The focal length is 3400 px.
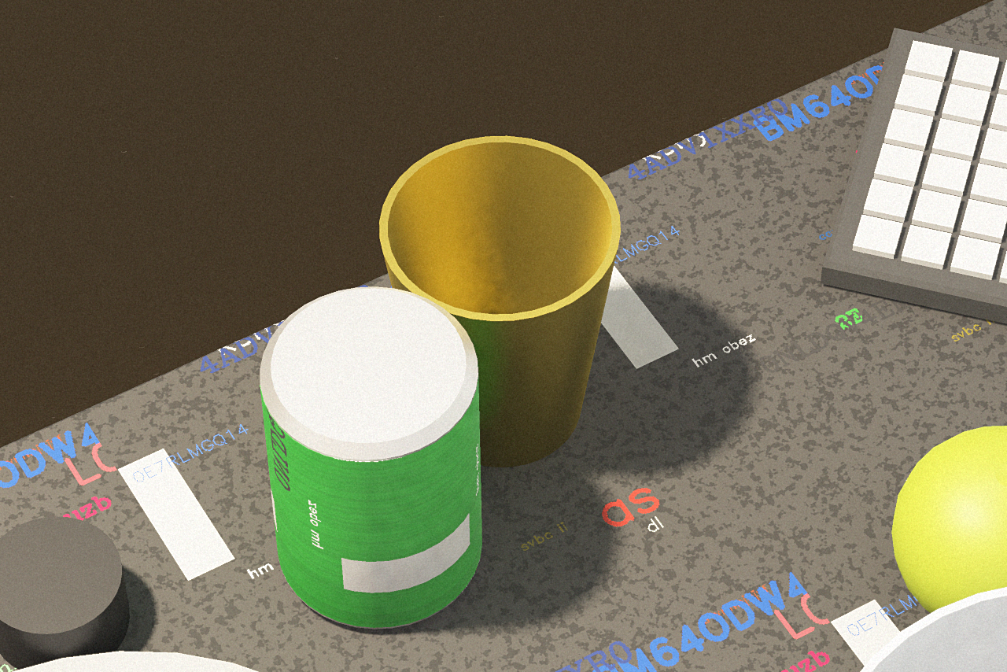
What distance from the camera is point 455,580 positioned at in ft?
3.955

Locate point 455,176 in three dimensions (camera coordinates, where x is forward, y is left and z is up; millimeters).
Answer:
(1224, 17, 57)

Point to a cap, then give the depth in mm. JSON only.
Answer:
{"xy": [60, 592], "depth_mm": 1189}

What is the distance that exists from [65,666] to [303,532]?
0.097 metres

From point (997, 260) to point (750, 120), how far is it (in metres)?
0.125

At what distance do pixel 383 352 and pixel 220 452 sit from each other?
134mm

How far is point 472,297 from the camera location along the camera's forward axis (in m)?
1.269

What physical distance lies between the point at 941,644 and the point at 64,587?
1.008 ft

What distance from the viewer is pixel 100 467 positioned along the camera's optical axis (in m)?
1.258

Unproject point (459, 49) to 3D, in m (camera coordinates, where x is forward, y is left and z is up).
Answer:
(1.514, 0.019, 0.128)

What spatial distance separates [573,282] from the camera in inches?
49.12

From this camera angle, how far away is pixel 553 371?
47.48 inches

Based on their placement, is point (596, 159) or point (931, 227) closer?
point (931, 227)

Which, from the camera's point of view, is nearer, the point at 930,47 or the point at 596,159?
the point at 930,47

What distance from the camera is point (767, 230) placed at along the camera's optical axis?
132.5 cm

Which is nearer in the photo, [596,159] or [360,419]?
[360,419]

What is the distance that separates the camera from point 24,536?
1.203 metres

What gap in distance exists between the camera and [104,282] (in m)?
1.499
